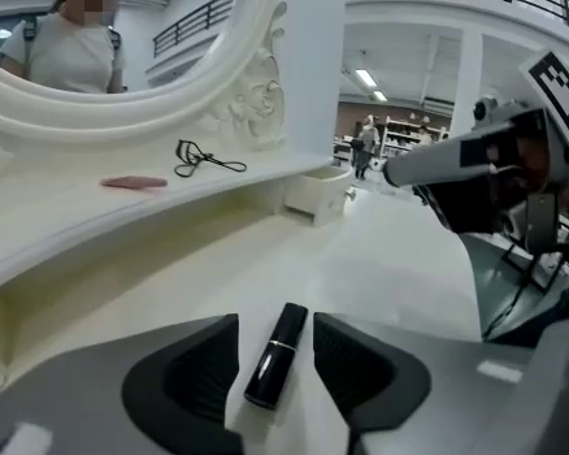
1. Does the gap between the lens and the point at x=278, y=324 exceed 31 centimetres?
No.
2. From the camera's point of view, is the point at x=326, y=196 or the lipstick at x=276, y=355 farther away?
The point at x=326, y=196.
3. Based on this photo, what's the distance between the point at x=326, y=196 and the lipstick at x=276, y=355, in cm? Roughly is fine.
23 centimetres.
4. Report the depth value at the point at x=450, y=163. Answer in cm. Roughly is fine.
11 centimetres.
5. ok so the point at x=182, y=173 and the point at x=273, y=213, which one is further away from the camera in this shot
The point at x=273, y=213.
